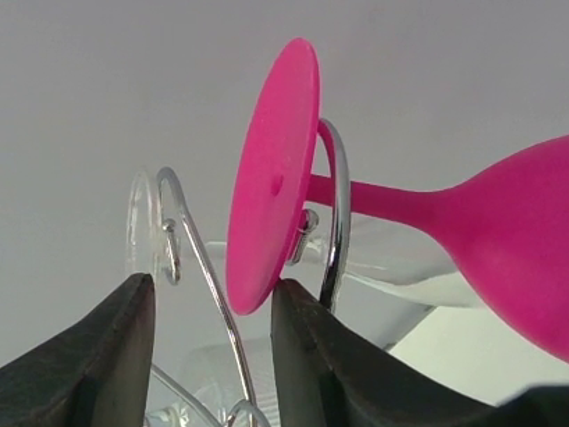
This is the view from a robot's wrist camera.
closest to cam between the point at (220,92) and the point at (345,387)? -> The point at (345,387)
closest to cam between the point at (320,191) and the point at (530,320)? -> The point at (320,191)
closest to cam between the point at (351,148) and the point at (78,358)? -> The point at (78,358)
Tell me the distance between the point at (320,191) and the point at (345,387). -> Approx. 76 mm
